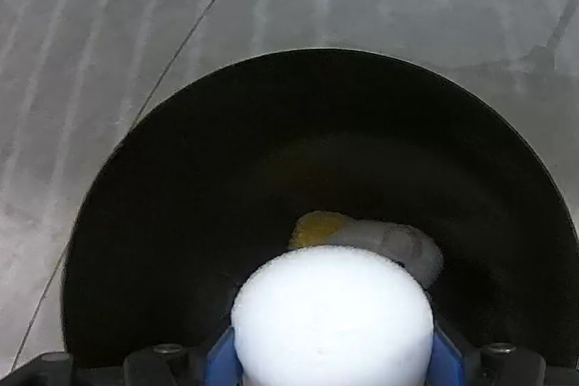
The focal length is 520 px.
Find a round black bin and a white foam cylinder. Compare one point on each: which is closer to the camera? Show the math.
Round black bin: at (202, 180), depth: about 28.5 cm
White foam cylinder: at (333, 339), depth: about 11.2 cm
Depths: 11.2 < 28.5
Closer: white foam cylinder
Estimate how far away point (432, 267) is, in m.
0.36
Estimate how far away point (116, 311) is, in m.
0.23
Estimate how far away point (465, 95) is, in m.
0.22
